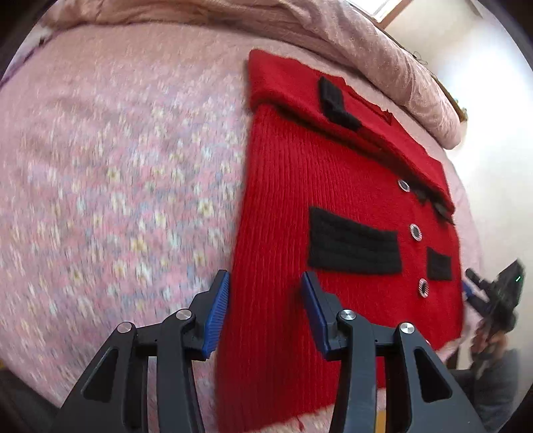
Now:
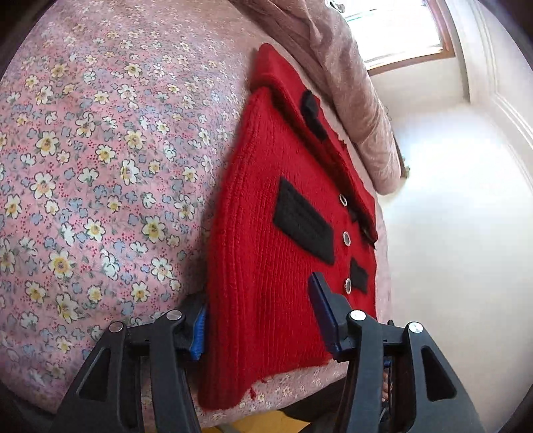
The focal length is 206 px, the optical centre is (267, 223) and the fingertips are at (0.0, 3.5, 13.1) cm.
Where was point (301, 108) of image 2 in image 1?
[319, 103]
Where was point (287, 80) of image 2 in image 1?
[291, 82]
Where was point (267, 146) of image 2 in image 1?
[284, 179]
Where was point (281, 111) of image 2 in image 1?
[295, 118]
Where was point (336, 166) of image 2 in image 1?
[384, 151]
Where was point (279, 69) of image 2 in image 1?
[276, 76]
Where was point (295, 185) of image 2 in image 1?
[332, 206]
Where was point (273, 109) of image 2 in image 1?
[284, 121]
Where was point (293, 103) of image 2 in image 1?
[305, 106]
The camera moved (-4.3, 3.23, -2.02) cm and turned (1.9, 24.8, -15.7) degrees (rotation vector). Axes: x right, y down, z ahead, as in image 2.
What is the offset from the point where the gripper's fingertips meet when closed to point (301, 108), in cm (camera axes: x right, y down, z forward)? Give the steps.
Match in image 1: (319, 103)
Lens distortion: too large to triangulate
Depth ≈ 23.7 cm
Right of the camera ≈ 4.5 cm
Down from the camera ≈ -15.1 cm
From the fingertips = (right, down, depth) - fingertips = (4.5, -15.1, 23.7) - (0.0, 3.5, 13.1) = (4.5, -18.6, 10.6) cm
Between the fingers? no
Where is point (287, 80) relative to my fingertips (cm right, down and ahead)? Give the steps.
Match in image 1: (291, 82)
Lens distortion: too large to triangulate
Depth ≈ 22.8 cm
Right of the camera ≈ 2.8 cm
Down from the camera ≈ -19.5 cm
From the fingertips = (right, down, depth) - fingertips = (2.8, -19.5, 22.8) - (0.0, 3.5, 13.1) = (2.8, -23.0, 9.7) cm
Between the fingers? no
